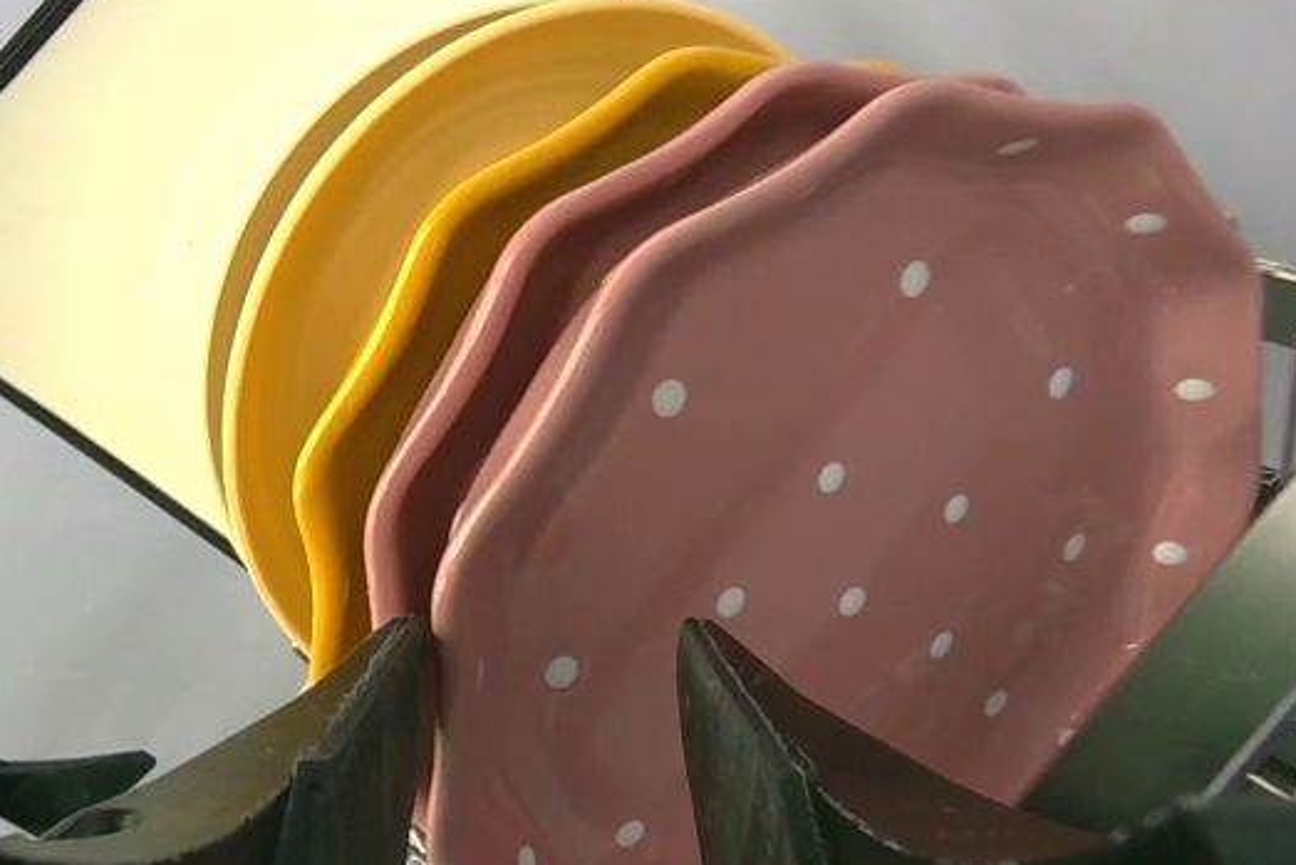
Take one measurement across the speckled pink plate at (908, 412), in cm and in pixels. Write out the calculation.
Real span ≈ 18.0 cm
Edges: (431, 849), (1216, 203)
Apparent span = √((1216 − 431)² + (849 − 203)²) = 1017 px
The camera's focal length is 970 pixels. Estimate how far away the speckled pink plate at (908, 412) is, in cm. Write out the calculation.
Distance from the camera = focal length × real span / apparent span = 970 × 18.0 / 1017 = 17.2 cm
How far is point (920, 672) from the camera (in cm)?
21.0
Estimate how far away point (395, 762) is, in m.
0.12
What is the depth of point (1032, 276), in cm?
18.1
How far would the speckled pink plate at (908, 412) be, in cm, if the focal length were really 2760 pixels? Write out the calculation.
Distance from the camera = focal length × real span / apparent span = 2760 × 18.0 / 1017 = 48.8 cm
